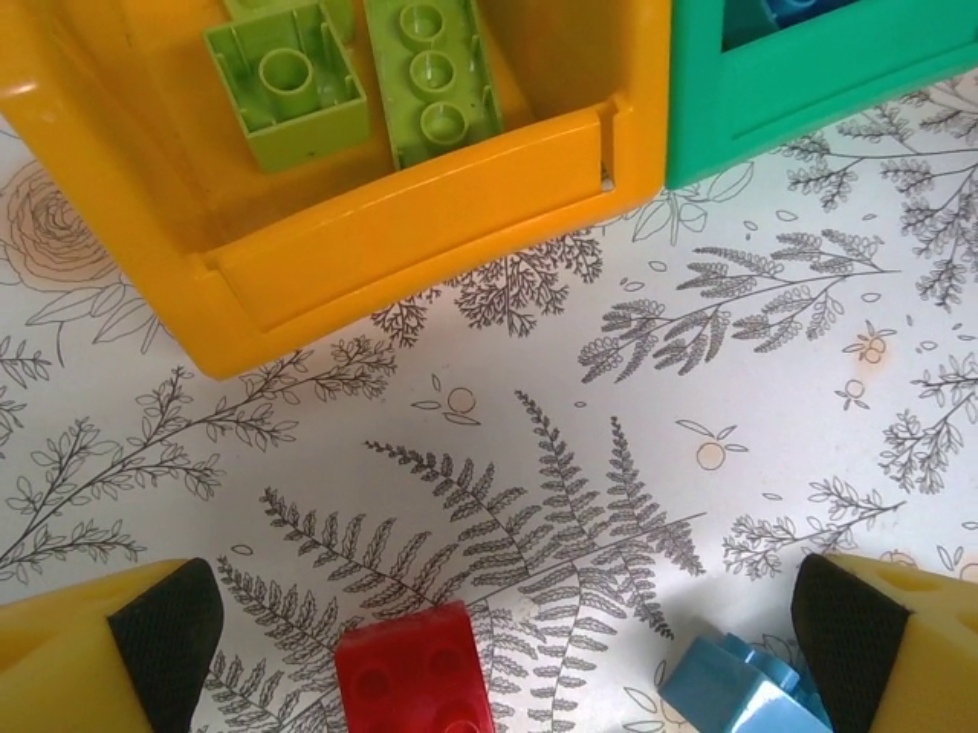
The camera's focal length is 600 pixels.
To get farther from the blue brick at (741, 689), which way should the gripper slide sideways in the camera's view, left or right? left
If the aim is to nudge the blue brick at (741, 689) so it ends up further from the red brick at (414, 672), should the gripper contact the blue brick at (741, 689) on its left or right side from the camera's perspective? left
